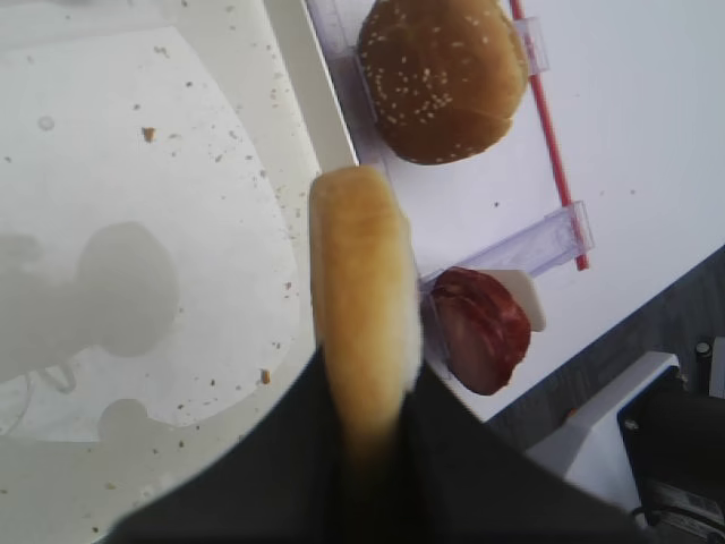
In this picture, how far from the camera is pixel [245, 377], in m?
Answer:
0.273
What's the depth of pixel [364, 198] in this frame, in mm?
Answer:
97
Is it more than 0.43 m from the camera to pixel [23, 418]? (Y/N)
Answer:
N.
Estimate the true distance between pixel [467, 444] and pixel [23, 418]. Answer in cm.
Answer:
21.6
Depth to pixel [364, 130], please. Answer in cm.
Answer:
31.0
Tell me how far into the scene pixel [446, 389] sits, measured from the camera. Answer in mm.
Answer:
91
